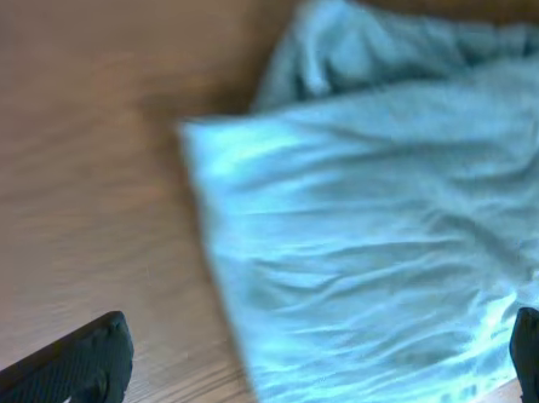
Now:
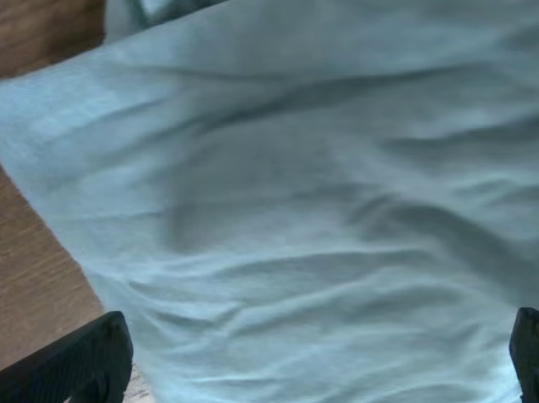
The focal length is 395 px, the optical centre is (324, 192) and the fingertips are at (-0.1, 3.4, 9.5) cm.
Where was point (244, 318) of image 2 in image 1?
[337, 285]
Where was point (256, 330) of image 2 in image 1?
[344, 294]
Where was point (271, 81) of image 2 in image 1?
[385, 139]
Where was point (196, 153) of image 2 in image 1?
[337, 176]
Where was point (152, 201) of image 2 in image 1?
[305, 204]
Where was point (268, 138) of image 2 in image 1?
[379, 171]
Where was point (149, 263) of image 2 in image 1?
[286, 245]
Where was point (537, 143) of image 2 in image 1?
[515, 185]
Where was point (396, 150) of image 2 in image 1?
[448, 183]
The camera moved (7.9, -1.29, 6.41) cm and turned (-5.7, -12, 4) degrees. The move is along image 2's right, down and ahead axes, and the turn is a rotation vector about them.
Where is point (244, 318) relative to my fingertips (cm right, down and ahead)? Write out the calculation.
Same point in image 1: (337, 285)
Lens distortion: small
Without the rotation = (337, 285) rotated by (5.7, 12, -4) degrees = (426, 242)
Disparity in x = 426 - 244 = 182 px
Pixels from centre = 426 - 324 = 102 px
Depth = (focal length * move right - pixels from centre * move ahead) / disparity = (395 * 7.9 - 102 * 6.41) / 182 = (3120.5 - 653.82) / 182 = 2466.68 / 182 = 13.6 cm
Right of the camera = (x - centre x) * depth / focal length = (244 - 324) * 13.6 / 395 = -2.8 cm
Down from the camera = (y - centre y) * depth / focal length = (318 - 192) * 13.6 / 395 = 4.3 cm
From the fingertips = (right, down, depth) - fingertips = (-2.8, 4.3, 13.6) - (-0.1, 3.4, 9.5) = (-2.7, 0.9, 4.1) cm
Between the fingers? no
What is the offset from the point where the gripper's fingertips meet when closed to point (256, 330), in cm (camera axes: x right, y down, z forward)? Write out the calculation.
Same point in image 1: (344, 294)
Lens distortion: small
Without the rotation = (344, 294) rotated by (5.7, 12, -4) degrees = (434, 251)
Disparity in x = 434 - 256 = 178 px
Pixels from centre = 434 - 324 = 110 px
Depth = (focal length * move right - pixels from centre * move ahead) / disparity = (395 * 7.9 - 110 * 6.41) / 178 = (3120.5 - 705.1) / 178 = 2415.4 / 178 = 13.6 cm
Right of the camera = (x - centre x) * depth / focal length = (256 - 324) * 13.6 / 395 = -2.3 cm
Down from the camera = (y - centre y) * depth / focal length = (330 - 192) * 13.6 / 395 = 4.8 cm
From the fingertips = (right, down, depth) - fingertips = (-2.3, 4.8, 13.6) - (-0.1, 3.4, 9.5) = (-2.2, 1.4, 4.1) cm
Between the fingers? no
